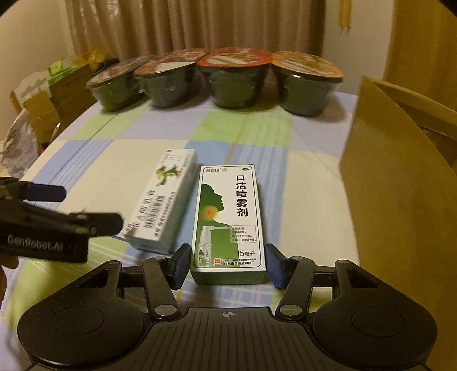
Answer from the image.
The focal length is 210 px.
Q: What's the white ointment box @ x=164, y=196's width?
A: Maybe 4.7 centimeters.
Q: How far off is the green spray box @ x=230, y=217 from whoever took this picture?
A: It's 15.6 centimeters away.
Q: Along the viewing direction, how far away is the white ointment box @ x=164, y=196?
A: The white ointment box @ x=164, y=196 sits about 20.0 centimeters away.
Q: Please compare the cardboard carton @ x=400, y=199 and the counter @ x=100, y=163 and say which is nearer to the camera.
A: The cardboard carton, by the look of it.
